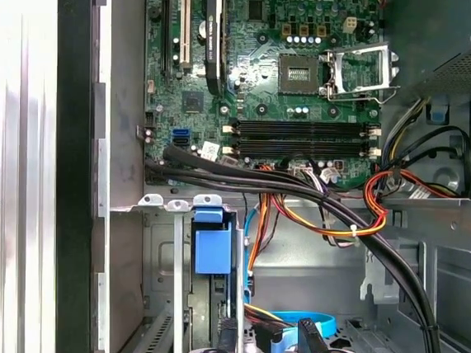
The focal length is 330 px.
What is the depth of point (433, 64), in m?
0.26
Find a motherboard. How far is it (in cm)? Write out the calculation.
Position in the image: (242, 72)
Endpoints: (145, 90), (378, 94)
Apparent size = sqrt((378 - 145)^2 + (94 - 90)^2) = 233 px
Physical size: about 24.1 cm
Depth = focal length * physical size / apparent size = 330 * 24.1 / 233 = 34.1 cm
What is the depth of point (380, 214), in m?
0.29
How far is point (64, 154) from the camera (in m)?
0.18
